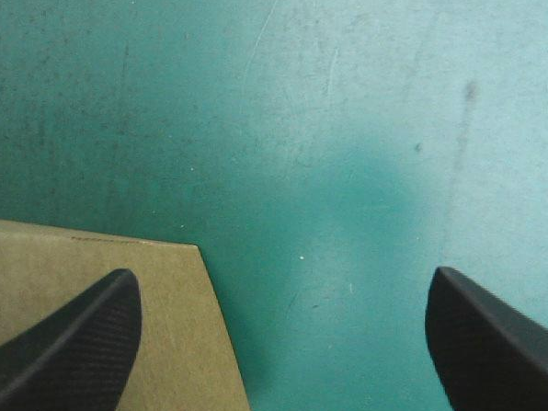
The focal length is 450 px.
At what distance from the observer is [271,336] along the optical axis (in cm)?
27.3

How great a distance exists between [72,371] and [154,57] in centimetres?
21.3

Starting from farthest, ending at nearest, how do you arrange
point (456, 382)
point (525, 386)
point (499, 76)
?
point (499, 76) → point (456, 382) → point (525, 386)

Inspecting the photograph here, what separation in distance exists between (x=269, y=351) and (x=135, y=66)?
186mm

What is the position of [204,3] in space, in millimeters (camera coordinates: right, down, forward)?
(-39, -114, 253)

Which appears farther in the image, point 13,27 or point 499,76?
point 13,27

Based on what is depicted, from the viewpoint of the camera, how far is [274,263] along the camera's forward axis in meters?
0.266

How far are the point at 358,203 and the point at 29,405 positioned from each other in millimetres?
200

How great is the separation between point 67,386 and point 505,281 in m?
0.223

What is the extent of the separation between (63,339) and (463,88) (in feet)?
0.715

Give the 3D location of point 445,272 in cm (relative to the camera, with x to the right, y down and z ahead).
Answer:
(4.3, 1.7, 11.5)

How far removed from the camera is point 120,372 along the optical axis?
4.41 inches

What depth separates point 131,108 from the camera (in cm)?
27.0

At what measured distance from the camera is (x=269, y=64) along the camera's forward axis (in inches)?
9.87

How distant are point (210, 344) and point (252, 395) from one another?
0.214 ft

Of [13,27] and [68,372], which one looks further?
[13,27]

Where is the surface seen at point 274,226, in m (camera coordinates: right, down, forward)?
(0.000, 0.012, 0.263)

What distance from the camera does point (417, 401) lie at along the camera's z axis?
260mm

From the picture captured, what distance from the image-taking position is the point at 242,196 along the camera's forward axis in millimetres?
265

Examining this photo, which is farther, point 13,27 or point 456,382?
point 13,27

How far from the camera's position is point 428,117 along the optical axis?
0.782 ft

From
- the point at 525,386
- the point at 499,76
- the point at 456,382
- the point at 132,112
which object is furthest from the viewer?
the point at 132,112

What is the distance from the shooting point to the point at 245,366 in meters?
0.279
